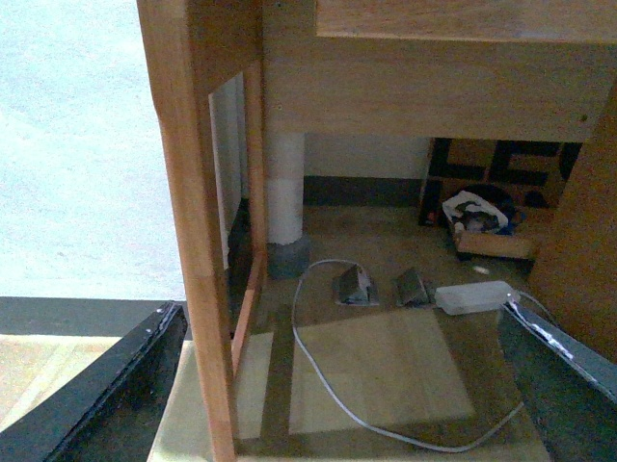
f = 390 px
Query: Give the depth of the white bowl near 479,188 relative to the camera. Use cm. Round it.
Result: White bowl not found.
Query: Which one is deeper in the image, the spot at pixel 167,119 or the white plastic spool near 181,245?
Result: Can't see any white plastic spool.
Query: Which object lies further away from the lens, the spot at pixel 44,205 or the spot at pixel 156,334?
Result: spot at pixel 44,205
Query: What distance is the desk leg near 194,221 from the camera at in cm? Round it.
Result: 35
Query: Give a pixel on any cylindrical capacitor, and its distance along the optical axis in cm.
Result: Not in frame.
